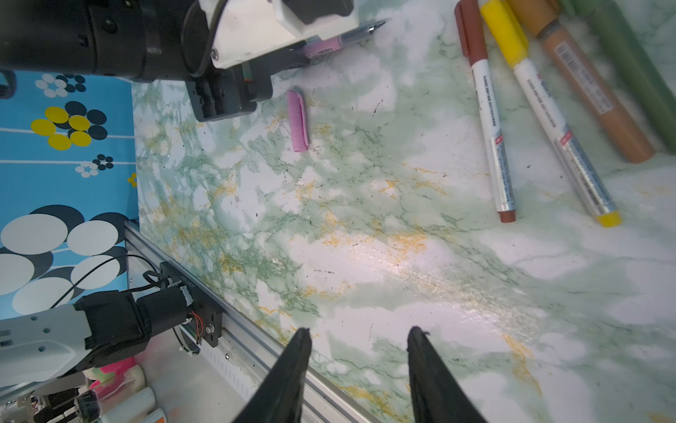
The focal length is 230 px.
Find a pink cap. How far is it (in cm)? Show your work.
Position in the image: (298, 121)
Endpoints: (294, 91), (302, 151)
Size in the image = sqrt((302 - 294)^2 + (151 - 91)^2) = 61 px
Physical size: about 5.8 cm
Distance = focal length * physical size / size in the image = 230 * 5.8 / 61 = 21.9 cm
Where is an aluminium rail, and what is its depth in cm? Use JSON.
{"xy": [234, 330], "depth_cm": 36.1}
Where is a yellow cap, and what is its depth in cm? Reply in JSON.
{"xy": [506, 32], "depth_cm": 14.2}
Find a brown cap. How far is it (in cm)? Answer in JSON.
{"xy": [473, 34], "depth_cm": 15.1}
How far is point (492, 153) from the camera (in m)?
0.15
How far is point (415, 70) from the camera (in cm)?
18.1
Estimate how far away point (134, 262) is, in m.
0.56
